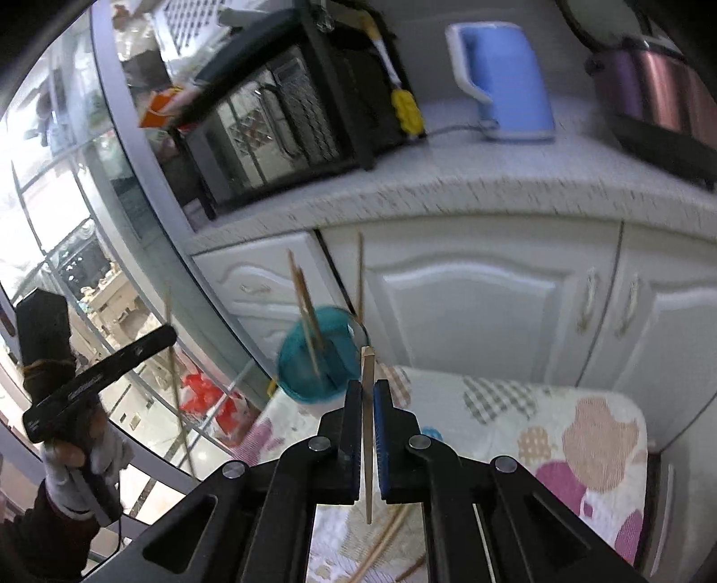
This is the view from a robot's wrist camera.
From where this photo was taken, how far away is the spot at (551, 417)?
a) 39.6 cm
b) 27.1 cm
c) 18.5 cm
b
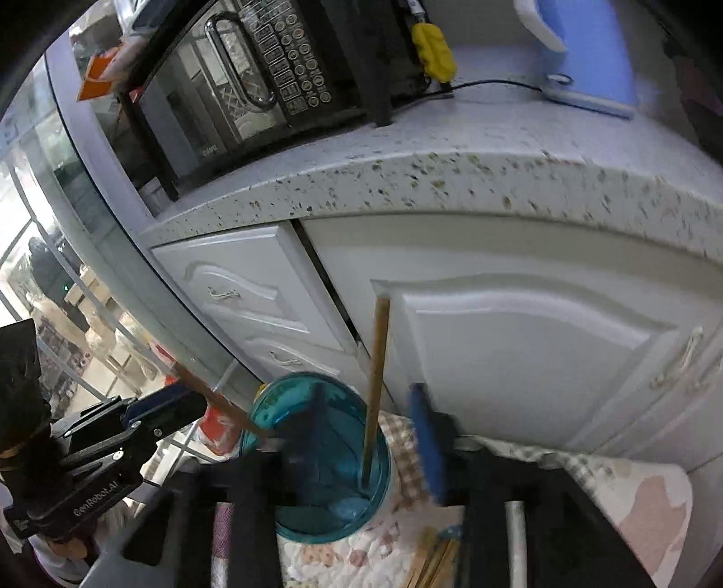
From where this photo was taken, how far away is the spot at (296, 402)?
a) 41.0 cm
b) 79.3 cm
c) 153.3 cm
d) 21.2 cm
d
